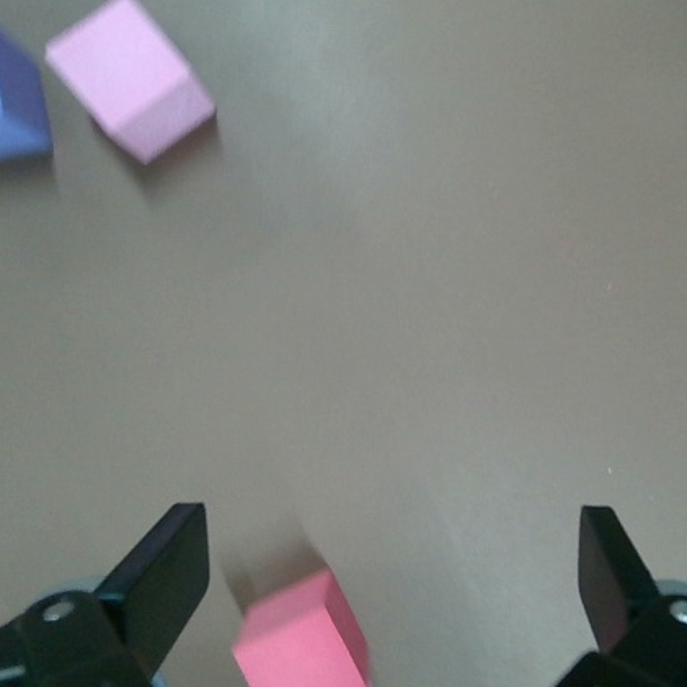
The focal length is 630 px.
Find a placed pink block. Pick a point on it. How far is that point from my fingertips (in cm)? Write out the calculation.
Where the fingertips would meet: pixel (392, 541), depth ≈ 16.4 cm
Placed pink block: pixel (118, 59), depth ≈ 36.9 cm
Ahead = object depth - fingertip depth = 36.9 - 16.4 = 20.5 cm
Right of the fingertips ≈ -17.5 cm
Down from the fingertips ≈ -20.5 cm
Distance = √(ahead² + right² + down²) = √(20.5² + (-17.5)² + (-20.5)²) = 33.9 cm
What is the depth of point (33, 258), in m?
0.415
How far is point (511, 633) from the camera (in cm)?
43.7
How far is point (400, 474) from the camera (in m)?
0.434
